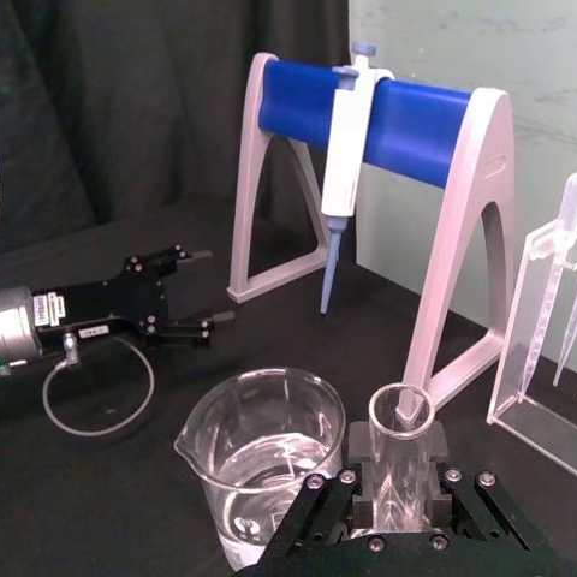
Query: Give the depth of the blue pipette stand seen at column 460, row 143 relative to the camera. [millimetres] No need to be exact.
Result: About 332 mm.
